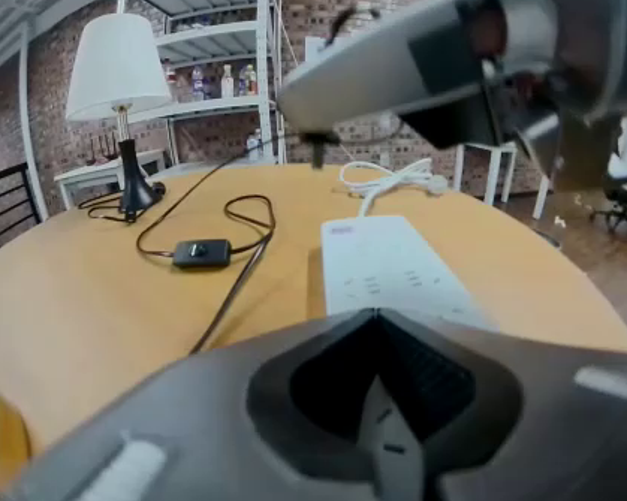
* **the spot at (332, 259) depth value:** 18.2 centimetres
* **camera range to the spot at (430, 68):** 5.3 centimetres
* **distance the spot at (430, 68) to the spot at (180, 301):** 22.7 centimetres
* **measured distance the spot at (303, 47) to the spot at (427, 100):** 179.9 centimetres
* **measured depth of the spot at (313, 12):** 105.7 centimetres
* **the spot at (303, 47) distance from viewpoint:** 120.8 centimetres
